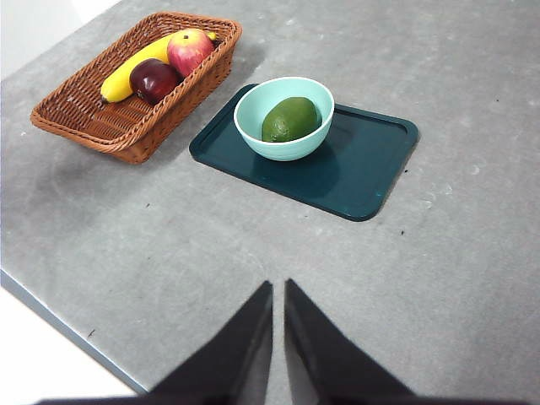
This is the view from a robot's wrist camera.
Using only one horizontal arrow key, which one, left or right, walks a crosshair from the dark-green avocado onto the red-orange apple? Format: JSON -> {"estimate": "left"}
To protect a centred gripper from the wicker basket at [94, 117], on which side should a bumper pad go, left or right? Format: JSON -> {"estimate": "left"}
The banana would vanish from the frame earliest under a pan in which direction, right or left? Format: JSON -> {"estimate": "right"}
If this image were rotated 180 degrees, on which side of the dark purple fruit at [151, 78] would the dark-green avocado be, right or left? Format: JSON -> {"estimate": "left"}
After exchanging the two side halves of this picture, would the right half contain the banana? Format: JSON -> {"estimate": "yes"}
